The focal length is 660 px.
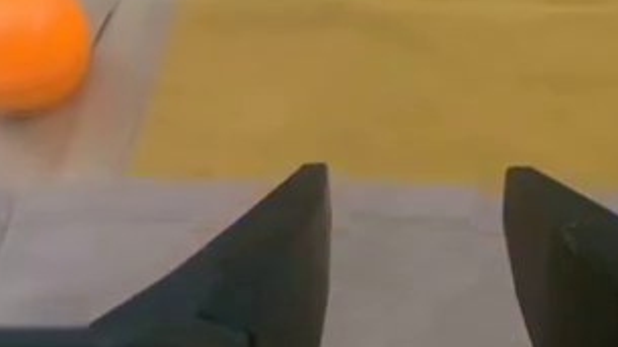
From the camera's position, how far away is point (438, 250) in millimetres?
220

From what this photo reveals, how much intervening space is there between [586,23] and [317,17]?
0.117 m

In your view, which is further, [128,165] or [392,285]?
[128,165]

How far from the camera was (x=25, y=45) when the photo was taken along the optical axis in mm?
235

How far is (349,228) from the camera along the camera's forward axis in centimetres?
22.6

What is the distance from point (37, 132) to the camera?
25.4 centimetres

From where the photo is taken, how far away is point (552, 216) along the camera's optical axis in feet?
0.283

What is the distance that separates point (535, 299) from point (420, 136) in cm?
15.6

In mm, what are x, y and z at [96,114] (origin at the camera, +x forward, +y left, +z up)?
(258, 82, 23)

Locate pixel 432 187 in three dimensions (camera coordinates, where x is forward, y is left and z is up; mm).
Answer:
(233, -44, -5)

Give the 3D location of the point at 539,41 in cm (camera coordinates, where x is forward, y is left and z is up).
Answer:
(26.9, -9.8, 5.6)

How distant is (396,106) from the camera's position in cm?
25.4

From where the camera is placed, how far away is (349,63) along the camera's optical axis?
0.266m

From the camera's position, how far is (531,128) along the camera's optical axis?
245 millimetres

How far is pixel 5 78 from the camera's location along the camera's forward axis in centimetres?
23.7

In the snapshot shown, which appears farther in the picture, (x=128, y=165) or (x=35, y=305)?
(x=128, y=165)

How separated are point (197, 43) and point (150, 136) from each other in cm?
5.0

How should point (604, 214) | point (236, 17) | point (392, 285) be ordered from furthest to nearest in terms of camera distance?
point (236, 17) → point (392, 285) → point (604, 214)

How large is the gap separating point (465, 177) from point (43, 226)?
0.146 meters

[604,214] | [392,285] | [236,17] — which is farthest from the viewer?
[236,17]

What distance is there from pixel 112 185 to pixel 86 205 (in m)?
0.011

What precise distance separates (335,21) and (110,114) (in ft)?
0.329

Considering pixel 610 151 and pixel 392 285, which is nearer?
pixel 392 285
